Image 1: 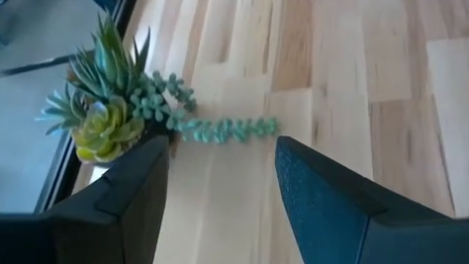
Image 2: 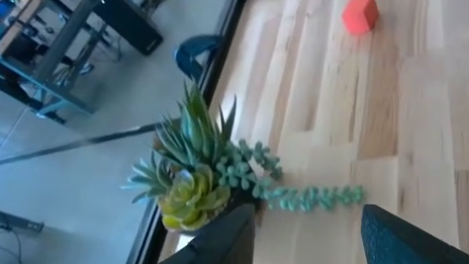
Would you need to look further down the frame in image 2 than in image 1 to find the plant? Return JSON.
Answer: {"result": "yes"}
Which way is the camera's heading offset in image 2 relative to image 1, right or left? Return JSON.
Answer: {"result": "left"}
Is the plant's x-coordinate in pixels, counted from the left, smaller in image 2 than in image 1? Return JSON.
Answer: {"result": "no"}
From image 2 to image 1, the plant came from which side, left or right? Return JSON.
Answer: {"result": "right"}
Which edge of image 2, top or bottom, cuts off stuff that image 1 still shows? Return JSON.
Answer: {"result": "bottom"}
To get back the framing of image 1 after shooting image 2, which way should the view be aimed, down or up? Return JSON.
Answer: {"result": "down"}
